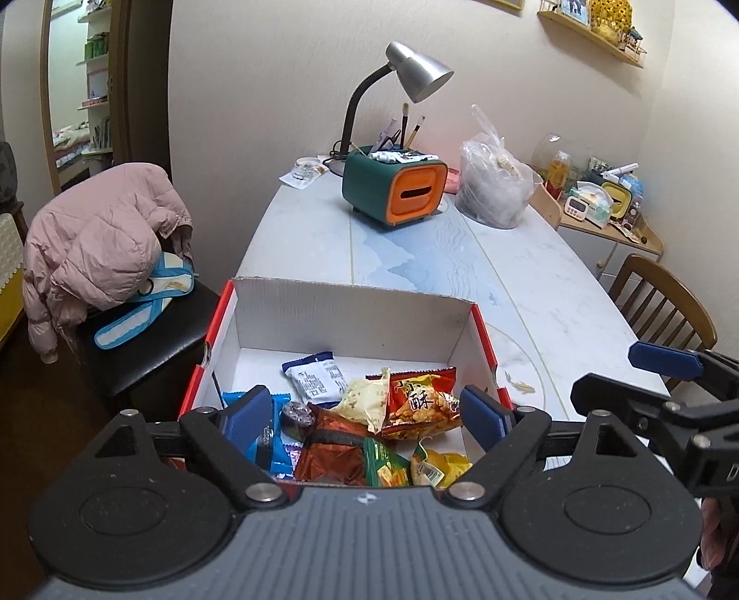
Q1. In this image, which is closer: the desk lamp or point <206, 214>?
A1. the desk lamp

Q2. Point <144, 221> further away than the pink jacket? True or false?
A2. true

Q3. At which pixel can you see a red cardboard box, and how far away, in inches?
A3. <350, 318>, 15.7 inches

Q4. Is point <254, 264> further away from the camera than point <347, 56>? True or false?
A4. false

